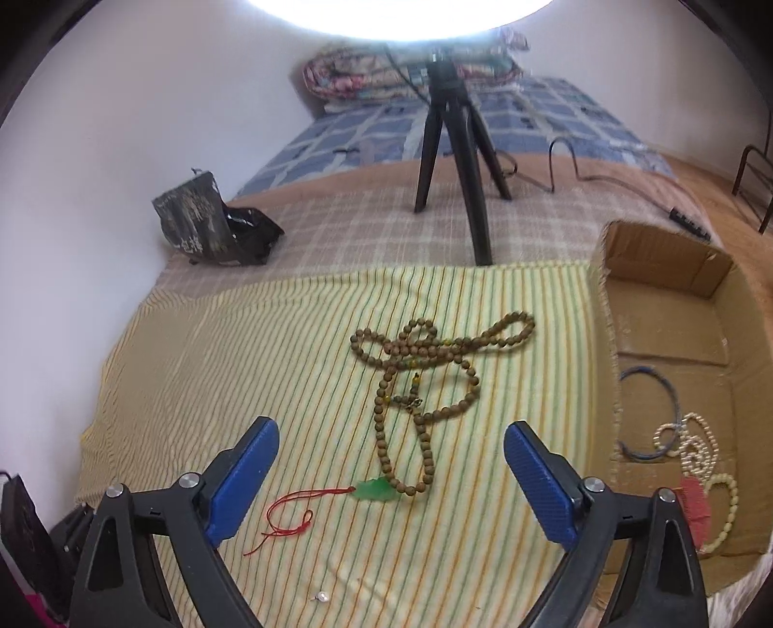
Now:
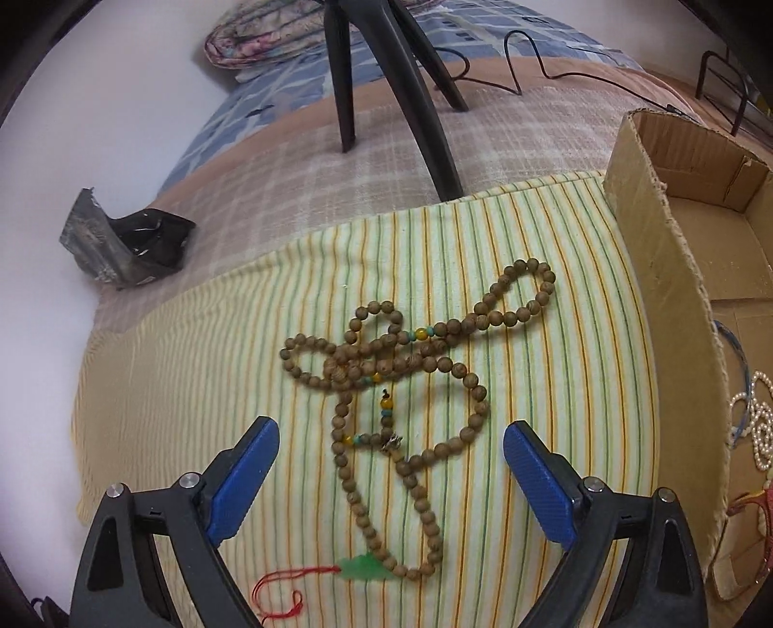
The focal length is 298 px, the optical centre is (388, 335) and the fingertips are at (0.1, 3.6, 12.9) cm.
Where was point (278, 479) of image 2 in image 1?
[325, 421]
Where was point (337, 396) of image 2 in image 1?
[384, 372]
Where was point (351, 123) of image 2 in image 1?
[425, 196]
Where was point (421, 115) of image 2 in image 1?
[475, 206]
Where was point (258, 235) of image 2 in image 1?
[342, 258]
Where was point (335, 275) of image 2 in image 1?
[397, 298]
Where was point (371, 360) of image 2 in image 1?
[413, 353]
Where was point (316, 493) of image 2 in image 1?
[352, 432]
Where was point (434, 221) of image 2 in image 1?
[469, 277]
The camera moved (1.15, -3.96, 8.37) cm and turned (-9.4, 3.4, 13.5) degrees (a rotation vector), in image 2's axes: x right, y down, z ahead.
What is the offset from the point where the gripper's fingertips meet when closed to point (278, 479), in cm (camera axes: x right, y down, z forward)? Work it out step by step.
Same point in image 1: (325, 421)
Lens distortion: too large to triangulate
Depth by eye ≈ 14.3 cm
Right of the camera ≈ -6.1 cm
Down from the camera ≈ 8.0 cm
From the fingertips = (right, down, depth) − fingertips = (-6.1, 8.0, 14.3) − (0.1, 3.6, 12.9) = (-6.2, 4.4, 1.4) cm
Between the fingers? no
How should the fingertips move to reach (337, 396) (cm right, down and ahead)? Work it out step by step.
Same point in image 1: (384, 372)
Lens distortion: small
Without the rotation = (384, 372) rotated by (9.4, -3.4, -13.5) degrees = (369, 325)
Parallax in y = 325 − 396 = -71 px
Pixels from centre = 325 − 335 = -10 px
Depth = (focal length × move down − pixels from centre × move ahead) ÷ parallax = (298 × (-3.96) − (-10) × 8.37) ÷ (-71) = (-1180.08 − (-83.7)) ÷ (-71) = -1096.38 ÷ (-71) = 15.4 cm
Right of the camera = (x − centre x) × depth ÷ focal length = (337 − 388) × 15.4 ÷ 298 = -2.6 cm
Down from the camera = (y − centre y) × depth ÷ focal length = (396 − 335) × 15.4 ÷ 298 = 3.2 cm
From the fingertips = (right, down, depth) − fingertips = (-2.6, 3.2, 15.4) − (0.1, 3.6, 12.9) = (-2.7, -0.4, 2.5) cm
Between the fingers? no
